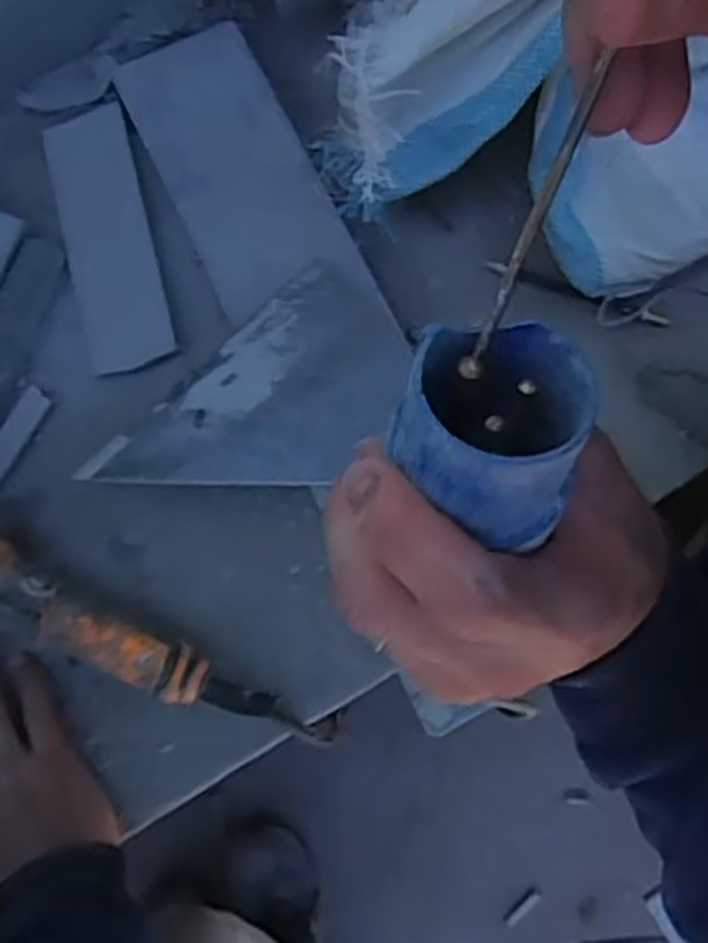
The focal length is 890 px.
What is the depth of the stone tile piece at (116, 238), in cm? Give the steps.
Endpoints: (78, 114), (137, 370)
Real size ≈ 17.3 cm
Size in pixels = √((137 − 78)² + (370 − 114)²) = 263 px
Depth = focal length × real size ÷ size in pixels = 890 × 17.3 ÷ 263 = 58.5 cm
